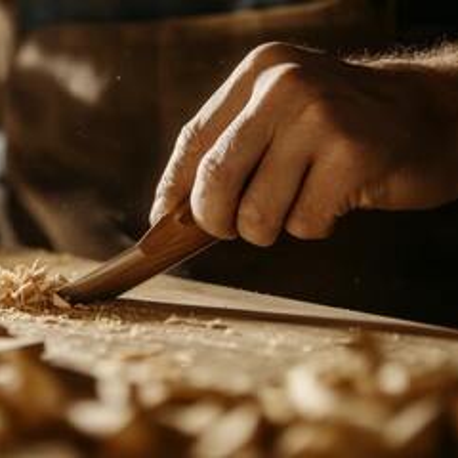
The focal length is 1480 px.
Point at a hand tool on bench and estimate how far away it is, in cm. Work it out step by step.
Position in the image: (142, 258)
Edge pixels: (67, 300), (197, 226)
Span in the image = sqrt((197 - 67)^2 + (300 - 226)^2) = 150 px
Actual span ≈ 7.9 cm
Depth = focal length * actual span / span in the image = 1480 * 7.9 / 150 = 77.9 cm
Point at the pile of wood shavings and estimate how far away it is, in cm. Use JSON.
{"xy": [20, 287], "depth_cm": 77.7}
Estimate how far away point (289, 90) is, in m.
0.731
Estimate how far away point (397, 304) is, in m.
0.960
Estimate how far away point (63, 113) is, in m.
1.110
